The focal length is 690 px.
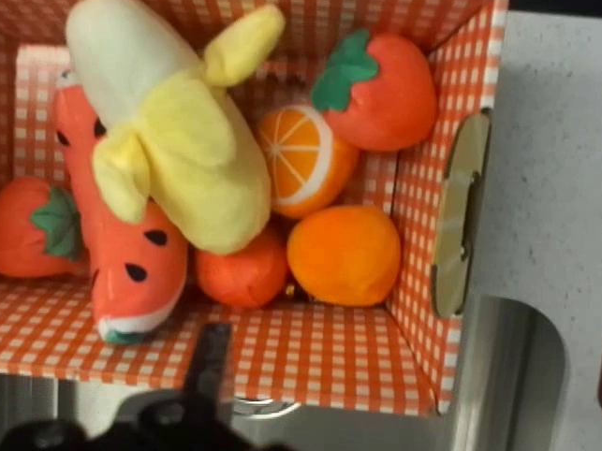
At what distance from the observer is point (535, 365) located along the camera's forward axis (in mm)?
394

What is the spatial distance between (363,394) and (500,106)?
0.562ft

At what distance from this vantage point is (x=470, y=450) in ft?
1.366

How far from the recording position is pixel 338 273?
32.3 cm

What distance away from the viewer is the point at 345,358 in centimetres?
31.9

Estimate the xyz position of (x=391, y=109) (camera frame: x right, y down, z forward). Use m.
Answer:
(0.038, -0.049, 0.294)

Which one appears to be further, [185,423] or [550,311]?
[550,311]

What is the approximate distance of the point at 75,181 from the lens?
339 mm

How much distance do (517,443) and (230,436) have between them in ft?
1.127

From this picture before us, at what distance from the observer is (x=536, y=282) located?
1.244 ft

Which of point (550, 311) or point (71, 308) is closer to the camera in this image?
point (71, 308)

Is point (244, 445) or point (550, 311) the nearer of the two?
point (244, 445)

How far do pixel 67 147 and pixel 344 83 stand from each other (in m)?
0.141

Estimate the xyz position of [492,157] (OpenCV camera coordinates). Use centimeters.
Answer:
(10.2, -3.6, 37.0)

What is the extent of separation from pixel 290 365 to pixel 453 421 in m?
0.152

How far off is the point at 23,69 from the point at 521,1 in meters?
0.997

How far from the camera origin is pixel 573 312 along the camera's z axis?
0.381 metres

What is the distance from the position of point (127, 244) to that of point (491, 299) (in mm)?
202

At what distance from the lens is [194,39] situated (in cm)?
34.7

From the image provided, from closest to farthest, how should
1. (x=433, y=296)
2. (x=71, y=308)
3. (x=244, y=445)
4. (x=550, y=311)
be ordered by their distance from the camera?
(x=244, y=445) < (x=433, y=296) < (x=71, y=308) < (x=550, y=311)

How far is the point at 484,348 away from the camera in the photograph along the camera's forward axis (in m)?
0.396

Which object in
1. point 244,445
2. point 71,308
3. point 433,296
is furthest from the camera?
point 71,308

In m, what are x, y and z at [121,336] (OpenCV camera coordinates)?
(-0.081, 0.050, 0.306)
